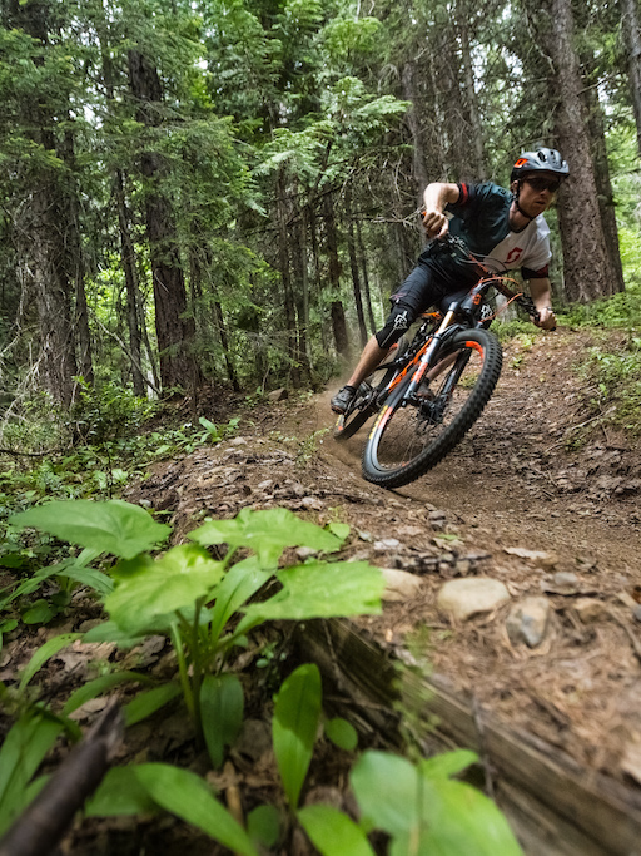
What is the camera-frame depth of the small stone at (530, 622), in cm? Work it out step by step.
Opposite edges: (531, 596), (531, 648)
Actual span across the line of sight ≈ 14.1 cm
Span in pixels = 648 - 596 = 52 px
Focal length ≈ 540 px
Depth = focal length × actual span / span in pixels = 540 × 14.1 / 52 = 146.4 cm
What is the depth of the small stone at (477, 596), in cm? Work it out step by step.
Opposite edges: (438, 608), (503, 584)
Actual span across the line of sight ≈ 21.5 cm
Span in pixels = √((503 - 438)² + (608 - 584)²) = 69 px
Depth = focal length × actual span / span in pixels = 540 × 21.5 / 69 = 168.3 cm
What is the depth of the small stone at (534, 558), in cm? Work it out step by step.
Opposite edges: (503, 550), (557, 560)
Actual span across the line of sight ≈ 21.4 cm
Span in pixels = √((557 - 503)² + (560 - 550)²) = 55 px
Depth = focal length × actual span / span in pixels = 540 × 21.4 / 55 = 210.1 cm
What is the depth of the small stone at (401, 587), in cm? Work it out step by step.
Opposite edges: (385, 584), (422, 584)
Actual span across the line of sight ≈ 12.1 cm
Span in pixels = 422 - 385 = 37 px
Depth = focal length × actual span / span in pixels = 540 × 12.1 / 37 = 176.6 cm
